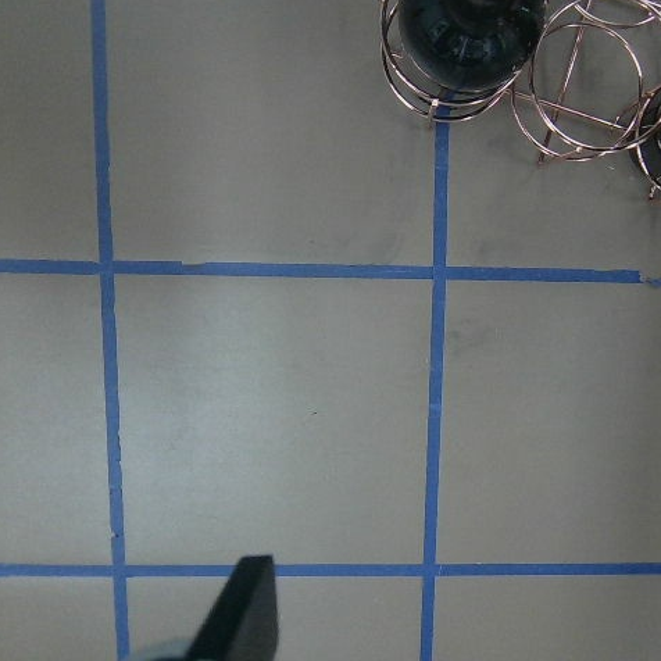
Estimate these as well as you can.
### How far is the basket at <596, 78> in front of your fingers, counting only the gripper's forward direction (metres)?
0.324

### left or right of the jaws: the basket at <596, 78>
right

